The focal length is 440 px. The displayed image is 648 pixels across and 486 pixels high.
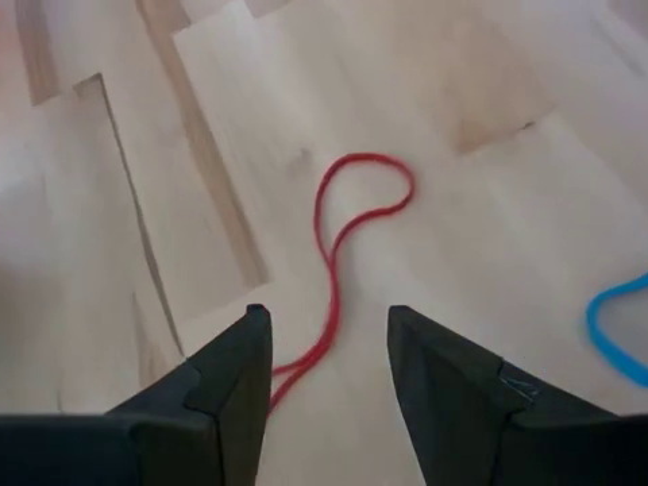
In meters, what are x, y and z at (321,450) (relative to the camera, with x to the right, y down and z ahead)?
(-0.001, 0.070, 0.146)

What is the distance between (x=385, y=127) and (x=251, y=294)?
90 millimetres

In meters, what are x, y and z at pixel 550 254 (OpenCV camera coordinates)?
(0.079, 0.004, 0.159)

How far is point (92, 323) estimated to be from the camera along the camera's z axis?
0.177 m

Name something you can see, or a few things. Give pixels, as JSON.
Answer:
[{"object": "long red rubber band", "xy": [330, 257]}]

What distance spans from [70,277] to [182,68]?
118 millimetres

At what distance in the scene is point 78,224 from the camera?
19.6 cm

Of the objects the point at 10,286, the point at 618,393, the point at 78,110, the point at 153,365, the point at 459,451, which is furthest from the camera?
the point at 78,110

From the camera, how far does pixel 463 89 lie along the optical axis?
18.9 centimetres

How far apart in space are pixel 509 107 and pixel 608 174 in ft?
0.146

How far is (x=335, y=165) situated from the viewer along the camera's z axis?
18.6cm

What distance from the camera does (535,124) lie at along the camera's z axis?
7.02 inches

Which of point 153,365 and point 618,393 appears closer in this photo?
point 618,393

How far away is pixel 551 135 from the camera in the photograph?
17.5cm

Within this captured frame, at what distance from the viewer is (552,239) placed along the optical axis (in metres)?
0.161

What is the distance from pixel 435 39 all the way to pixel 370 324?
0.132 meters

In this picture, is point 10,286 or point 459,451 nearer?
point 459,451

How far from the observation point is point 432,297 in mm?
159
